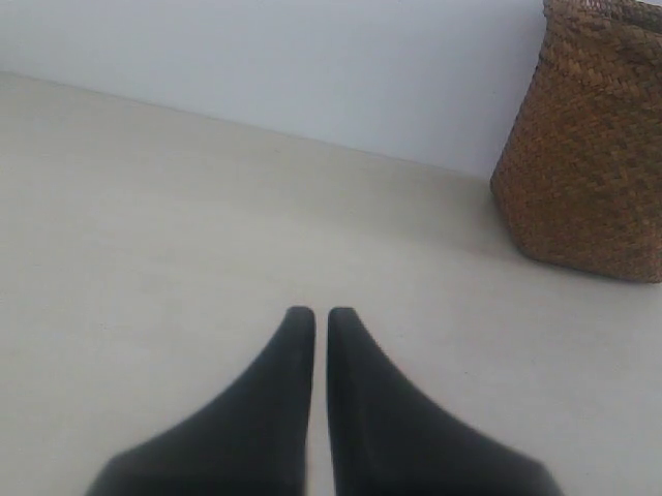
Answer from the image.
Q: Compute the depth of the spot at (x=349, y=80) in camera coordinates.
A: 25.1 inches
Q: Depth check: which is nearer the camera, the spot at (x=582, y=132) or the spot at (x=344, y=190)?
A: the spot at (x=582, y=132)
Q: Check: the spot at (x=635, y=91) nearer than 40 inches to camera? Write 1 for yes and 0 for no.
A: 1
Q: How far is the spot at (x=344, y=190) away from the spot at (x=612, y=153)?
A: 10.5 inches
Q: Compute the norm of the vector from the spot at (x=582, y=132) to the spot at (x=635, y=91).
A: 2.1 inches
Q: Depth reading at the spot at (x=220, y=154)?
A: 23.4 inches
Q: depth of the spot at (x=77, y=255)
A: 15.8 inches
